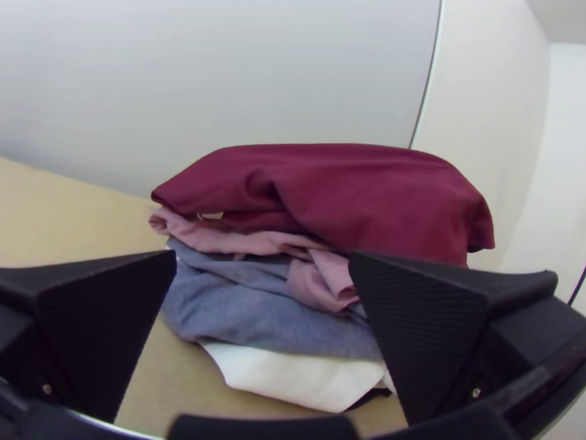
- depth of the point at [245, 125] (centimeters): 57.3
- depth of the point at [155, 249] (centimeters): 36.0
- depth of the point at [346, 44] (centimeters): 56.2
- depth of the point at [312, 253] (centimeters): 19.9
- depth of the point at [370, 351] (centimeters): 18.2
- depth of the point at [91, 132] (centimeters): 46.5
